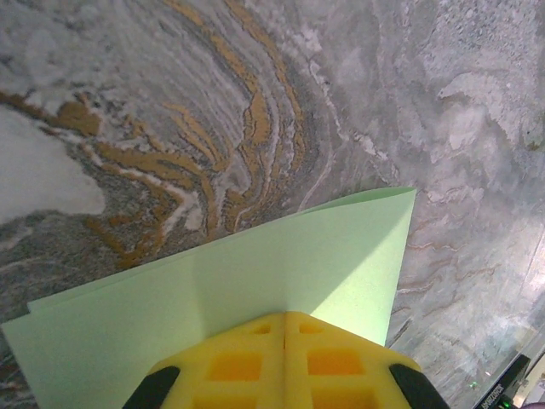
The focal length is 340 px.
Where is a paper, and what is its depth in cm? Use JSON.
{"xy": [324, 262], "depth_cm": 9.4}
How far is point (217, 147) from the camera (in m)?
0.063
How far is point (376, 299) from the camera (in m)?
0.120
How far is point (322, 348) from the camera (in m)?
0.071
